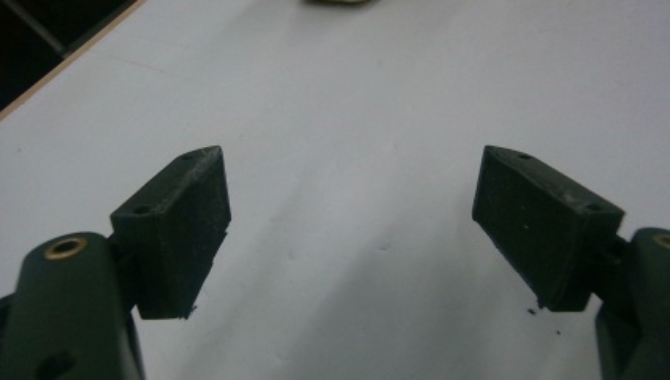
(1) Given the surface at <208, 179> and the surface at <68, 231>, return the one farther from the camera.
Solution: The surface at <68, 231>
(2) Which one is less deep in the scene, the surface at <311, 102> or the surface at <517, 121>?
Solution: The surface at <517, 121>
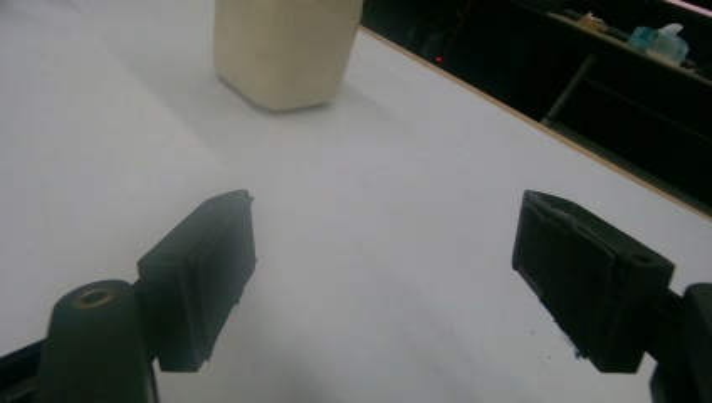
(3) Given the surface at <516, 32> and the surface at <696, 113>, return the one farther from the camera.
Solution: The surface at <516, 32>
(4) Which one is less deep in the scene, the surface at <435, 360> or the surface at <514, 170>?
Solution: The surface at <435, 360>
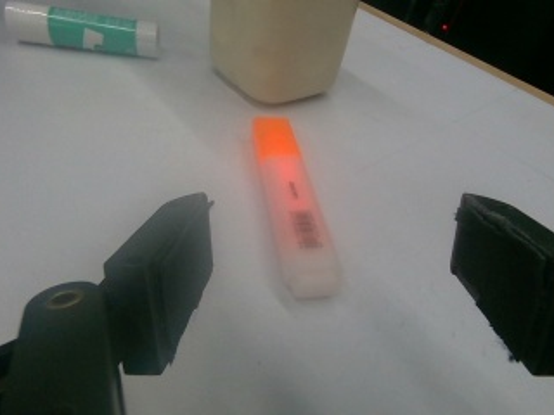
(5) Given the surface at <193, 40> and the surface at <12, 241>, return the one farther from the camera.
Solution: The surface at <193, 40>
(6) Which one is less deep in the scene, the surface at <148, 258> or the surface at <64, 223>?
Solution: The surface at <148, 258>
